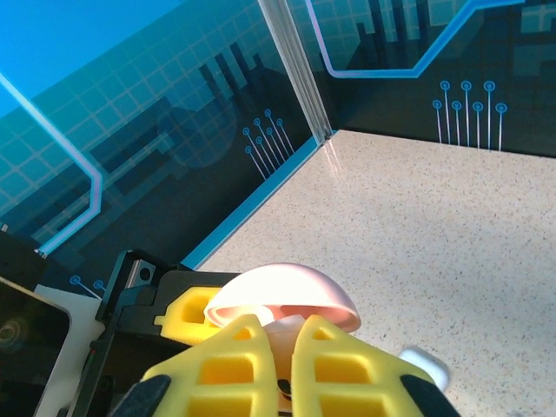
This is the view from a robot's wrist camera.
Guess how far the spot at (393, 62) is from the lens. Measure in cm.
64.6

depth of the spot at (180, 186)
Measure in cm.
71.8

The spot at (340, 43) vs the spot at (366, 266), which is nearer the lens?
spot at (366, 266)

